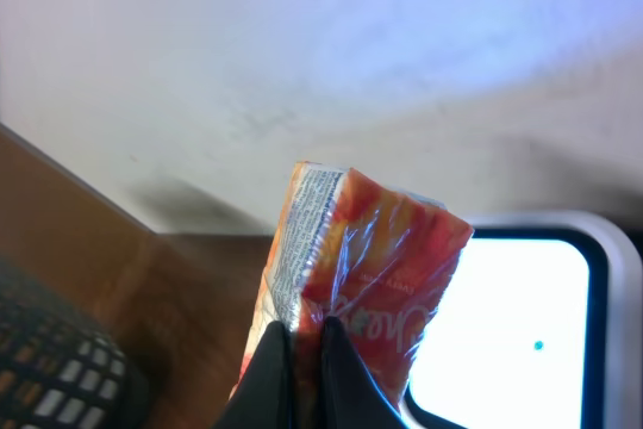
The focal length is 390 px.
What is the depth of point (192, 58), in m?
0.266
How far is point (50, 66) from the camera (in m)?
0.394
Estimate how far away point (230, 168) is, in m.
0.383
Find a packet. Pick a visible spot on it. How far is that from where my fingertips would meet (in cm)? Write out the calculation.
Where the fingertips would meet: at (296, 354), depth ~ 9.5 cm
Packet: at (368, 243), depth ~ 9.5 cm
Forward = object depth - fingertip depth = 9.5 - 9.5 = 0.0 cm
Right of the fingertips ~ 1.8 cm
Down from the fingertips ~ -2.7 cm
Total distance = sqrt(forward**2 + right**2 + down**2) = sqrt(0.0**2 + 1.8**2 + (-2.7)**2) = 3.2 cm
